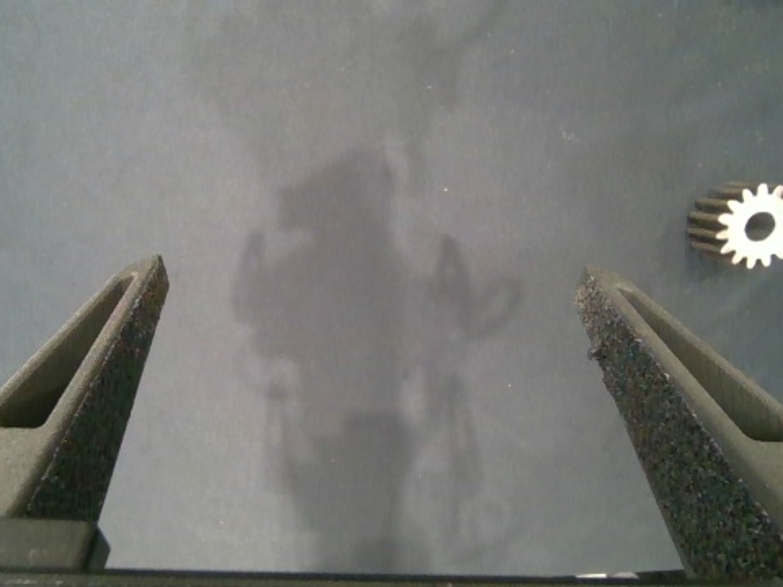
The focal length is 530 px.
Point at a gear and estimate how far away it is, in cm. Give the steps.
Location: (731, 214)
Endpoints: (742, 257), (749, 184)
Span in the image = sqrt((749 - 742)**2 + (257 - 184)**2) = 73 px
Real span ~ 3.6 cm
Distance = focal length * real span / span in the image = 530 * 3.6 / 73 = 26.1 cm
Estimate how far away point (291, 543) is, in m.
0.344
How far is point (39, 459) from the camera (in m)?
0.070
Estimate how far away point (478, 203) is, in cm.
29.0
